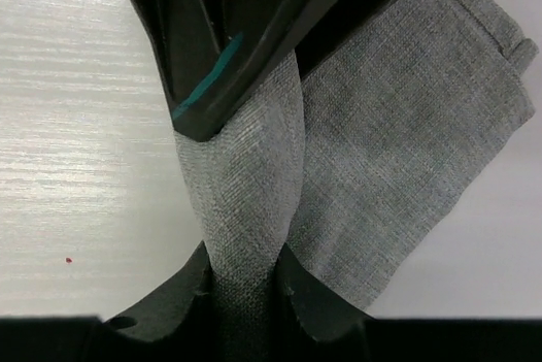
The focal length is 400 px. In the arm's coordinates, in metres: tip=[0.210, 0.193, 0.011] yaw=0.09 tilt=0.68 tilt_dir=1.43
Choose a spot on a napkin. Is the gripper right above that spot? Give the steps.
Napkin: pixel (406, 120)
Going straight down, the gripper lands at: (243, 249)
Gap right in the image ≈ 0.065 m
Gap up in the image ≈ 0.046 m
Image right, in the arm's axes = (cos(yaw), sin(yaw)) = (cos(0.09), sin(0.09)) = (0.996, 0.090)
Image up, in the arm's axes = (-sin(yaw), cos(yaw)) = (-0.090, 0.996)
Move = gap right · image right + gap up · image up = 0.065 · (0.996, 0.090) + 0.046 · (-0.090, 0.996) = (0.061, 0.052) m
Target = tip + move = (0.210, 0.193) + (0.061, 0.052) = (0.271, 0.245) m
Length of the move = √(0.061² + 0.052²) = 0.080 m
Lined up (within 0.02 m)? 0.080 ≥ 0.02, so no
